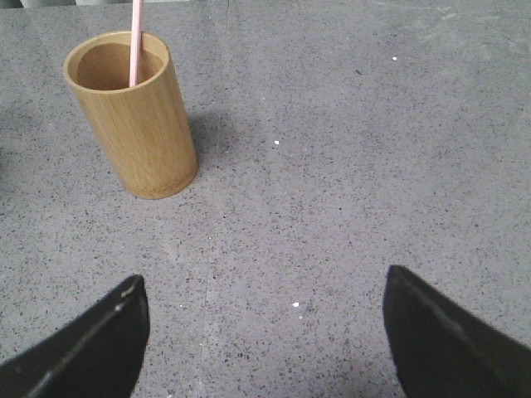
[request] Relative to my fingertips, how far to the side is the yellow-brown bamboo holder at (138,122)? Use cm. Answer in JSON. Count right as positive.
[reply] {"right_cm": -10.0}
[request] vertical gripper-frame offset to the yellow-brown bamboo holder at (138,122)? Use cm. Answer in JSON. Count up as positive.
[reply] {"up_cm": 0.9}
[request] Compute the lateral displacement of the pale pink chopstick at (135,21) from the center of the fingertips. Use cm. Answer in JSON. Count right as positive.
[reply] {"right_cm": -10.6}
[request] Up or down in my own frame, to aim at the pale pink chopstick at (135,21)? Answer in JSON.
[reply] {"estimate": "up"}
